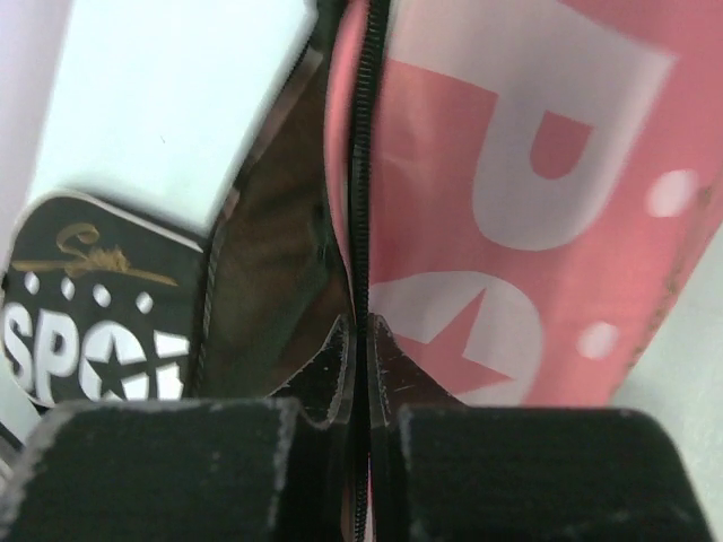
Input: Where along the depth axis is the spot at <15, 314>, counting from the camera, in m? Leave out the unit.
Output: 0.531
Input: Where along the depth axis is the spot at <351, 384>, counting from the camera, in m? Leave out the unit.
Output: 0.089
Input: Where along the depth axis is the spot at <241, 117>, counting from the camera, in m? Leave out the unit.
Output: 0.408
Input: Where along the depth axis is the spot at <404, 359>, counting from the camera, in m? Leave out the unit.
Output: 0.102
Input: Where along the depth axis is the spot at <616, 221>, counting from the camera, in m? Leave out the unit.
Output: 0.237
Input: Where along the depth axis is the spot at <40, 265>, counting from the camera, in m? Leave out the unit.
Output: 0.516
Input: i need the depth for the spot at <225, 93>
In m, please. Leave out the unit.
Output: 0.419
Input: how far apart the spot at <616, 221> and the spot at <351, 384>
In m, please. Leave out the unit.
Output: 0.209
